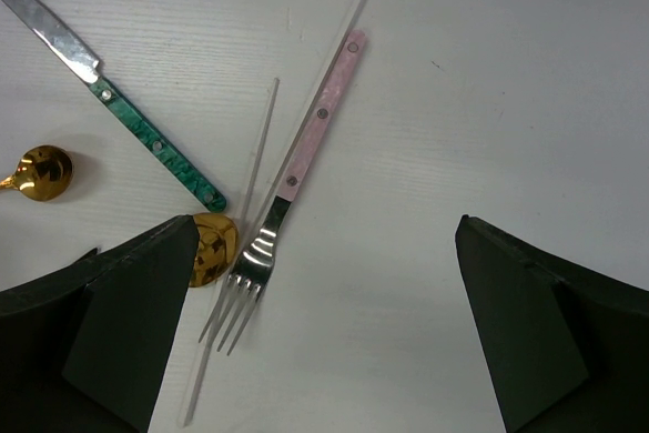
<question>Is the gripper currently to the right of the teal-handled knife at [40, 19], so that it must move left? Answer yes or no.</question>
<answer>Yes</answer>
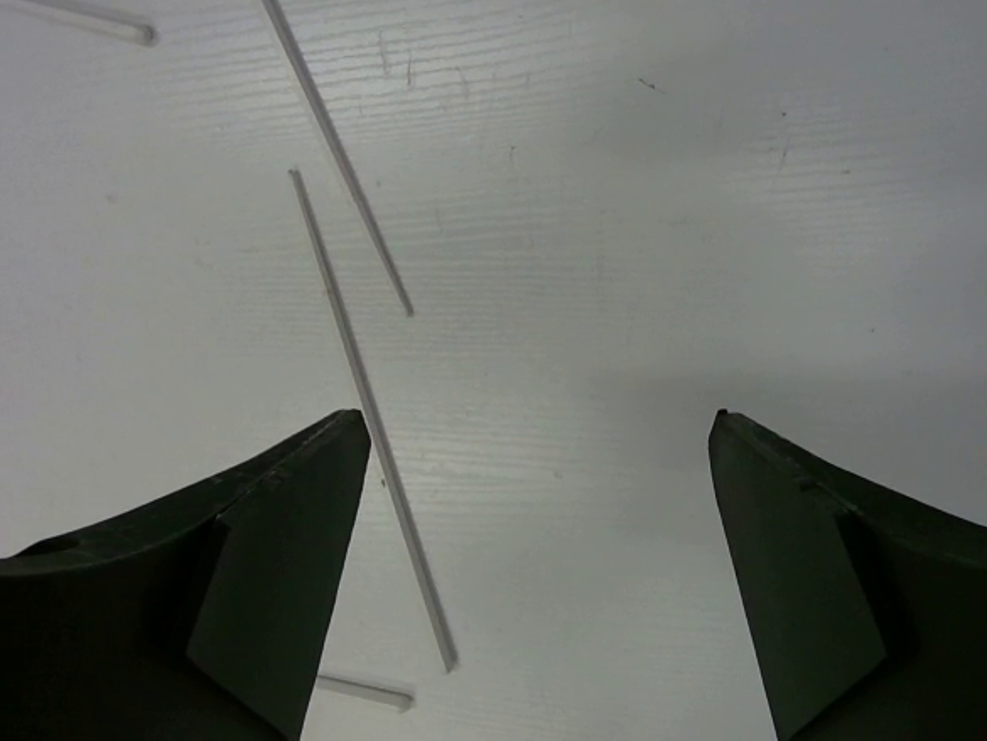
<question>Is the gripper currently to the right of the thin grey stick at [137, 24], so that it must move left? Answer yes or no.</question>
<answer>Yes</answer>
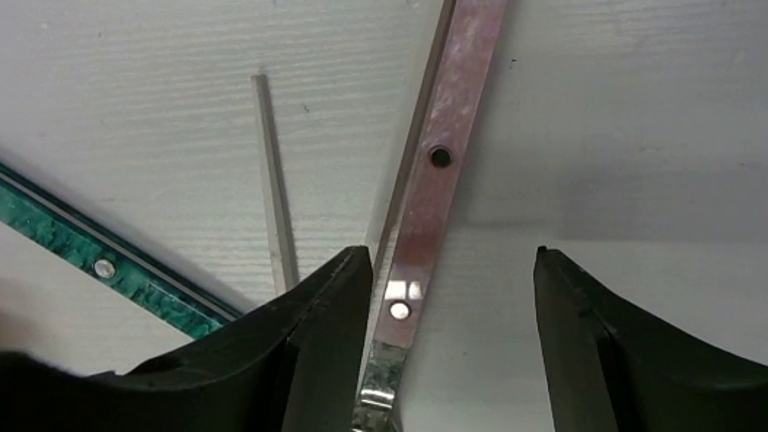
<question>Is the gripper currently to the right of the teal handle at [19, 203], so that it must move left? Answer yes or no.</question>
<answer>Yes</answer>
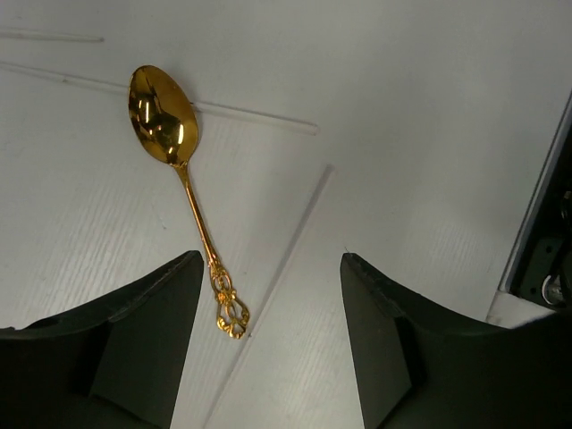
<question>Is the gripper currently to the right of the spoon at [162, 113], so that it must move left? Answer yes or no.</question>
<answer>Yes</answer>
